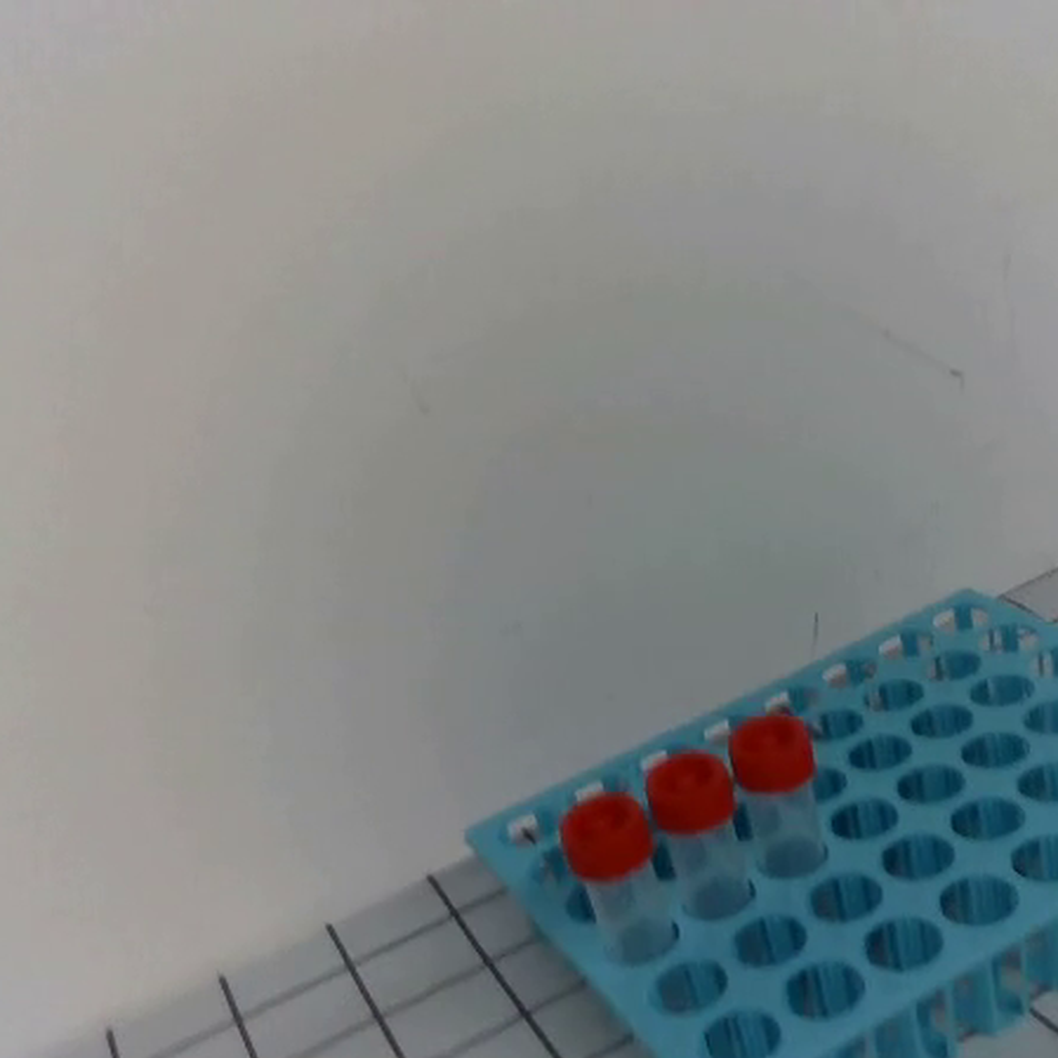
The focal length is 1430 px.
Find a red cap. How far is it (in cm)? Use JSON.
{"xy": [774, 743], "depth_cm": 51.9}
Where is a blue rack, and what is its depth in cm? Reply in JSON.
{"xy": [1004, 752], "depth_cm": 58.8}
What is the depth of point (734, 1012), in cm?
47.9
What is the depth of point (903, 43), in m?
0.660
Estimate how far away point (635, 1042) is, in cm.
55.3
